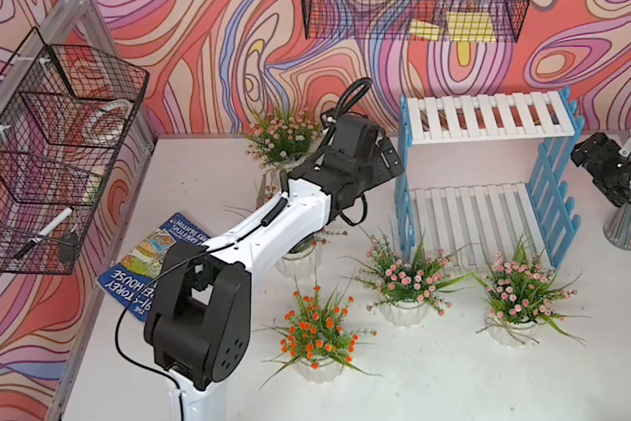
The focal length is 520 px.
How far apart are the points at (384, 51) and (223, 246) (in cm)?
68.6
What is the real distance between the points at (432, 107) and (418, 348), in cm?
42.0
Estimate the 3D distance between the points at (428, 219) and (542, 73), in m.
0.422
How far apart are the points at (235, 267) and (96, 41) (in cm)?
75.1
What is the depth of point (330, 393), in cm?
86.1
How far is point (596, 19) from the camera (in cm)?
105.2
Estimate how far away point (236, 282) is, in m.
0.499
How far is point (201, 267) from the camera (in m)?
0.538
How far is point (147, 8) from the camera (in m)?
1.012
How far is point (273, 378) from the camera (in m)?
0.728
